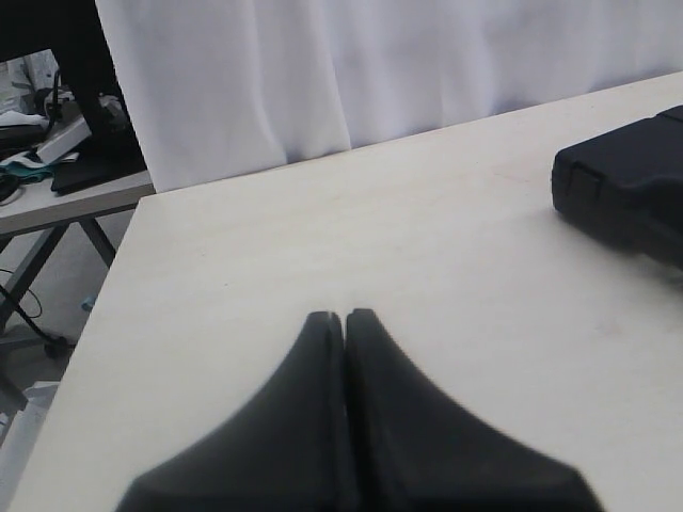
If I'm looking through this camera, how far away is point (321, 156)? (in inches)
~26.9 inches
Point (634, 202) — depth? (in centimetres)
~38.4 centimetres
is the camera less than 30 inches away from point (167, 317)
Yes
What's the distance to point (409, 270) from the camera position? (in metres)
~0.445 metres
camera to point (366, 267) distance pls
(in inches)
~18.2 inches
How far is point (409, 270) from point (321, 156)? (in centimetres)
~28.3 centimetres
